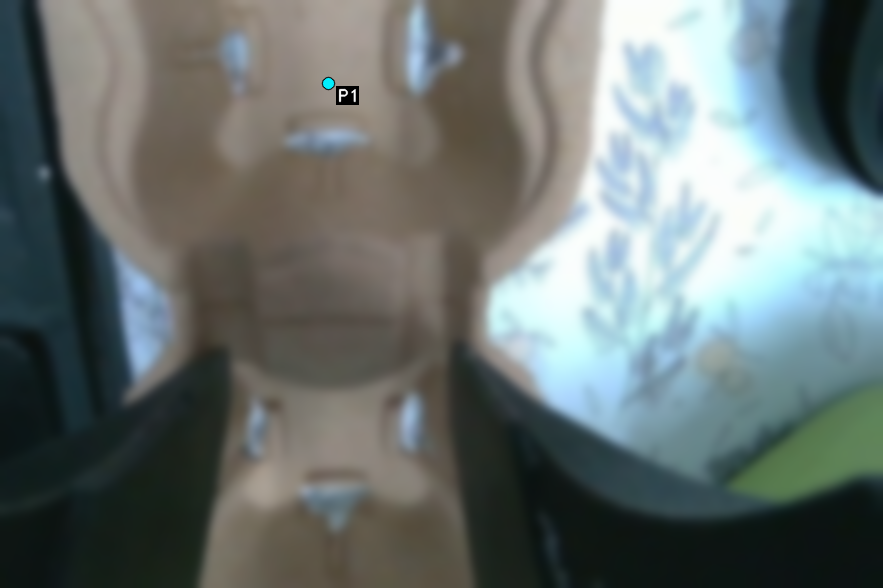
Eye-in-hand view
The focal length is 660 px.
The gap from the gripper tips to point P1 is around 7.1cm.
